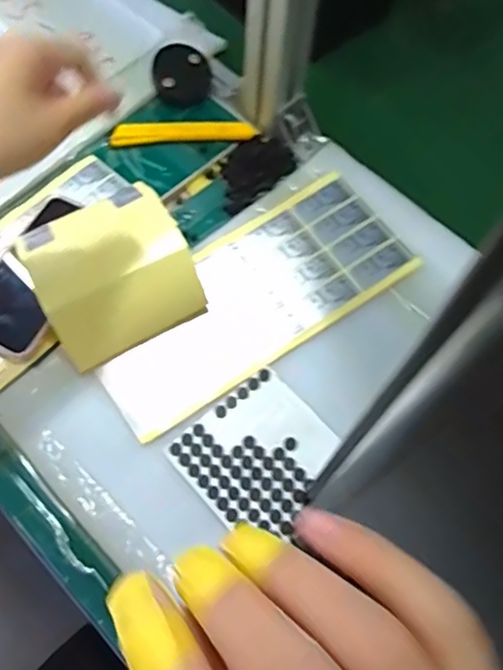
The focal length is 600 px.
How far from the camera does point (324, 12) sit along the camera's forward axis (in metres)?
0.669

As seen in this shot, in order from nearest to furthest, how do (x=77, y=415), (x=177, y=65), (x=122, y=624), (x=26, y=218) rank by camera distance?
(x=122, y=624), (x=77, y=415), (x=26, y=218), (x=177, y=65)

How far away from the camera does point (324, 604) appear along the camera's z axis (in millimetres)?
133

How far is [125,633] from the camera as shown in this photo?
0.428ft

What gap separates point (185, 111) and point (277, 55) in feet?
0.411

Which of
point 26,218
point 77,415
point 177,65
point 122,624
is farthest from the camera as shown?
point 177,65

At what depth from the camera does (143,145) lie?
58.4 centimetres

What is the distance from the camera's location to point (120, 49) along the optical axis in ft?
2.058

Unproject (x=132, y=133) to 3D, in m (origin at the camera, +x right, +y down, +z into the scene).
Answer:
(-0.114, -0.191, 0.583)

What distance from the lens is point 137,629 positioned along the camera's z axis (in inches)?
5.12

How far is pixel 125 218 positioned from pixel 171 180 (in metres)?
0.108

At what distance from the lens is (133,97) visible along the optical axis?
60.6 cm

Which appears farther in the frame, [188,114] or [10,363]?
[188,114]

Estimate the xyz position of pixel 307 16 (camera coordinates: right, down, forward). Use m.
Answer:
(0.045, -0.257, 0.510)

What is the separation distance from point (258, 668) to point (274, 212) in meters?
0.466

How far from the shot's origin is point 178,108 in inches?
24.10

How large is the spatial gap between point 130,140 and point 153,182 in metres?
0.052

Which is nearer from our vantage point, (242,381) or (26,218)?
(242,381)

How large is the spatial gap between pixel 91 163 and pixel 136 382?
8.97 inches

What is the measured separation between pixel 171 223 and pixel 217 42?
0.911ft

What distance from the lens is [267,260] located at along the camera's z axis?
1.733 feet

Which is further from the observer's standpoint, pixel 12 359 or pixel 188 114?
pixel 188 114

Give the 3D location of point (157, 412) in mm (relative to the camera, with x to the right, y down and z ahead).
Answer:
(-74, 62, 470)
